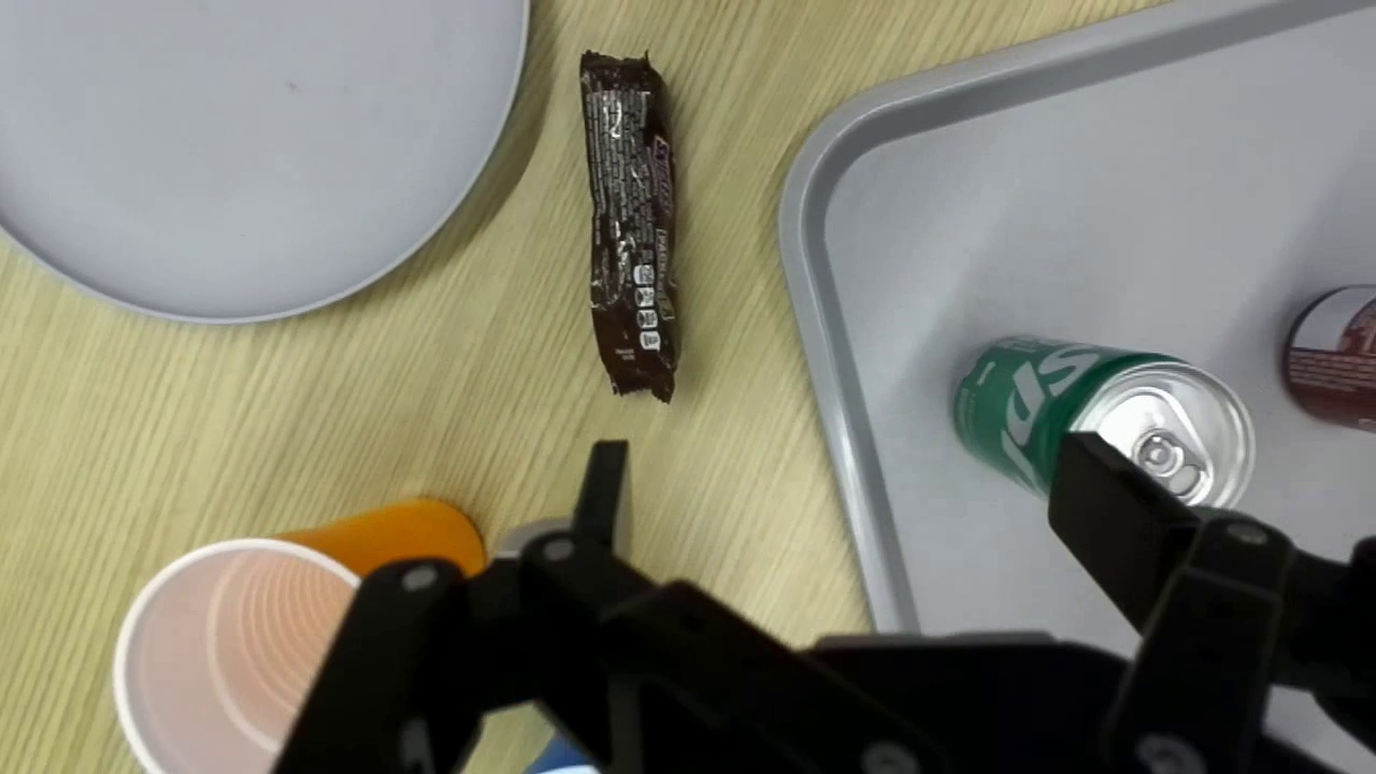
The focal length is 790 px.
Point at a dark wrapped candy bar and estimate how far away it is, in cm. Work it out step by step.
Pixel: (633, 230)
Edge pixels: (624, 58), (640, 391)
Span in the image = sqrt((640 - 624)**2 + (391 - 58)**2) = 333 px
Actual span ~ 12.8 cm
Depth = focal length * actual span / span in the image = 790 * 12.8 / 333 = 30.4 cm
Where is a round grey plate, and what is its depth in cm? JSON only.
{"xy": [248, 152], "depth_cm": 33.3}
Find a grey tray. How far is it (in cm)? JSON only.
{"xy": [968, 216], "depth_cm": 32.7}
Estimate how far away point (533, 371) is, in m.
0.339
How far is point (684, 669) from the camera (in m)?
0.086
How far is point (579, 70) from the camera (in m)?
0.327
